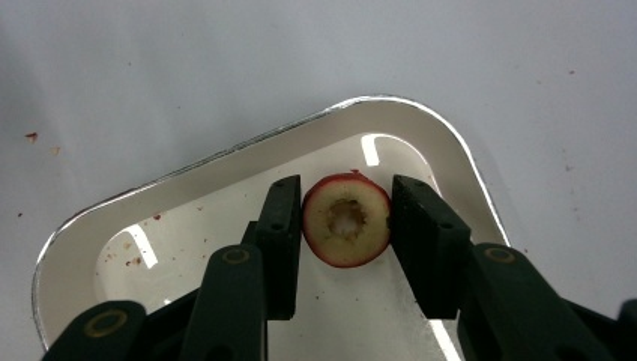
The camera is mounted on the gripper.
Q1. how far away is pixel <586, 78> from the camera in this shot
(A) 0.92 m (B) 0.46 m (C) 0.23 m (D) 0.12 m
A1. (D)

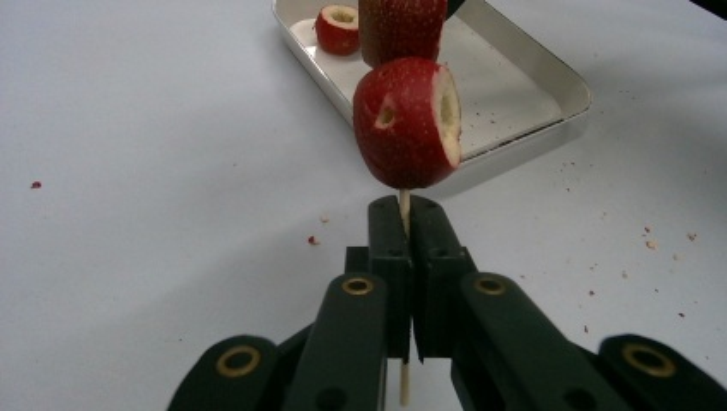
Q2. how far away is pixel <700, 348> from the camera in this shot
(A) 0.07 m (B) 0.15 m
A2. (B)

